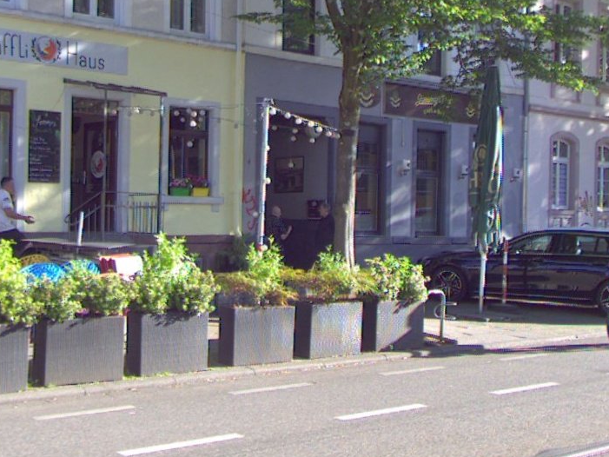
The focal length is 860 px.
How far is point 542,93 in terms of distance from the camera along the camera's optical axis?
80.7ft

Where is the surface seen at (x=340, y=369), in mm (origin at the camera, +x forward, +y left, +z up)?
(8962, -353, -1395)

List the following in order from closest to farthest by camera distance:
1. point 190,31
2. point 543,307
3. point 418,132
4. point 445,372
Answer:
point 445,372 < point 543,307 < point 190,31 < point 418,132

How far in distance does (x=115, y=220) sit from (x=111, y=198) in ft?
1.39

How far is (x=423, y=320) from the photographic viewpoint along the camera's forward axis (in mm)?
12968

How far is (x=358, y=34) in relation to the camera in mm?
12318

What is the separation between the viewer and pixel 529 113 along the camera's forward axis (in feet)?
79.2

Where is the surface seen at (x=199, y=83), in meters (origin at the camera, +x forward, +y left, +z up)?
(16.79, 2.10, 2.76)

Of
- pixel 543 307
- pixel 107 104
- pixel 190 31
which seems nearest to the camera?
pixel 107 104

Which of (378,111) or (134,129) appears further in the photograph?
(378,111)

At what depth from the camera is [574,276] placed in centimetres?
1589

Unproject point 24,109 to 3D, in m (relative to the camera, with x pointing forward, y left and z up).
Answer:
(14.29, 4.84, 1.98)

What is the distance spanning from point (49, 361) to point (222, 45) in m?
10.6

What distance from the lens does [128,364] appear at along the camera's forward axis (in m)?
8.43

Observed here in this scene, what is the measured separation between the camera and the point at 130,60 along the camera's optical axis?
15.7 meters

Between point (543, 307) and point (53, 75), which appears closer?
point (53, 75)

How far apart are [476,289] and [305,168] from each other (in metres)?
4.58

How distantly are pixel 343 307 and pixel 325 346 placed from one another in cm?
50

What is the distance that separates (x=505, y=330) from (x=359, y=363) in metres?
3.83

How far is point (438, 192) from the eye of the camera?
21.7m

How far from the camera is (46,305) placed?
7.63 metres

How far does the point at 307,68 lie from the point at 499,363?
1047cm

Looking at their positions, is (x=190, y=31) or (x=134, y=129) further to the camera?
(x=190, y=31)
